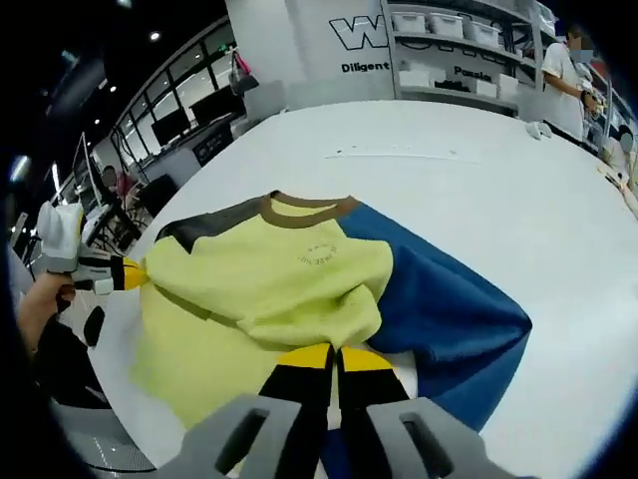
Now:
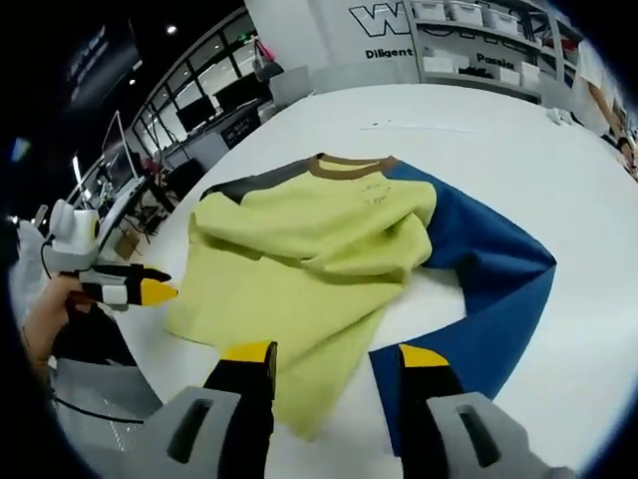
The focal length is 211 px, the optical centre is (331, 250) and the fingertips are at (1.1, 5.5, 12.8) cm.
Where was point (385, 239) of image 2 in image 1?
[331, 308]
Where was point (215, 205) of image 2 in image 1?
[166, 251]
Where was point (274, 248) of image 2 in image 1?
[220, 309]
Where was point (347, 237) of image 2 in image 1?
[292, 302]
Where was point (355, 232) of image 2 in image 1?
[301, 297]
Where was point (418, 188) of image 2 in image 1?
[371, 250]
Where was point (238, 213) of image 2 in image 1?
[187, 262]
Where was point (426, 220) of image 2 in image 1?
[378, 290]
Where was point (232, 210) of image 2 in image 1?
[182, 258]
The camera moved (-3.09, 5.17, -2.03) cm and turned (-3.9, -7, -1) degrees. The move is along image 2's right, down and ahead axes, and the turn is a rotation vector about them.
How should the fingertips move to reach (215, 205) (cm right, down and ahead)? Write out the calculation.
Match in image 1: (166, 251)
Lens distortion: too large to triangulate
Depth by eye ≈ 27.4 cm
Right of the camera ≈ -17.2 cm
Down from the camera ≈ -6.7 cm
Offset = (right, down, depth) - fingertips = (-17.2, -6.7, 27.4) - (1.1, 5.5, 12.8) = (-18.3, -12.2, 14.6) cm
Would the fingertips close on that exact spot? no
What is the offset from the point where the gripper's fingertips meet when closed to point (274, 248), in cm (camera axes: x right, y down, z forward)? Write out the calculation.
Match in image 1: (220, 309)
Lens distortion: too large to triangulate
Depth by eye ≈ 21.6 cm
Right of the camera ≈ -6.0 cm
Down from the camera ≈ -0.1 cm
Offset = (right, down, depth) - fingertips = (-6.0, -0.1, 21.6) - (1.1, 5.5, 12.8) = (-7.1, -5.6, 8.8) cm
Would the fingertips close on that exact spot? no
